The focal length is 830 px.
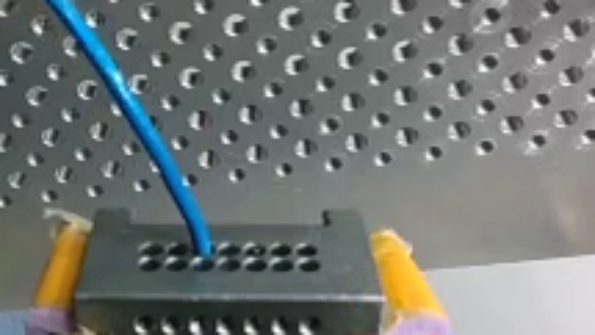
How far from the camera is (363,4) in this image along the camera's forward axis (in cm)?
29.6

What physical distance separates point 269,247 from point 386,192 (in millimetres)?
242

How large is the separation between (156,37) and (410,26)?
0.092 metres

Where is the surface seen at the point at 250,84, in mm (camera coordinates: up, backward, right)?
(32, -315, -18)

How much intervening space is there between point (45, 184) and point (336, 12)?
14.1 cm

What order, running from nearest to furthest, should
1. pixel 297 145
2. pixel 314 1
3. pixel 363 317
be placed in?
pixel 363 317, pixel 314 1, pixel 297 145

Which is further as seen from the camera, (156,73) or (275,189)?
(275,189)

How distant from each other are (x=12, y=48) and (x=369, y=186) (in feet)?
0.504

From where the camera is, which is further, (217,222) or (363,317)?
(217,222)

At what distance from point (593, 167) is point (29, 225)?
23.7cm

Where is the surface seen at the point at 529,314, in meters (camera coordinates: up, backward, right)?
(-0.082, -0.492, 0.130)

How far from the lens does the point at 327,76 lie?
315mm

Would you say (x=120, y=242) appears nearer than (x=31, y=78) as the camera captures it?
Yes

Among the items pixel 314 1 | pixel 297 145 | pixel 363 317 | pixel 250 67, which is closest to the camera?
pixel 363 317

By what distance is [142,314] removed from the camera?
0.111 metres

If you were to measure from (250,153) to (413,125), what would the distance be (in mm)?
66

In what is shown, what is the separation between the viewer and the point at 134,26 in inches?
11.63

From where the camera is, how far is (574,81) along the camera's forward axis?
324 millimetres

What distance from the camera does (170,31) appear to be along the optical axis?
0.298 metres

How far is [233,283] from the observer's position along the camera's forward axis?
0.360ft

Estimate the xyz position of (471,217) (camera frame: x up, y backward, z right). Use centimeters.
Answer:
(-2.1, -36.5, 7.4)

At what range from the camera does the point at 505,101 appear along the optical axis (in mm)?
327

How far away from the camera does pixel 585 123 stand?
1.103ft
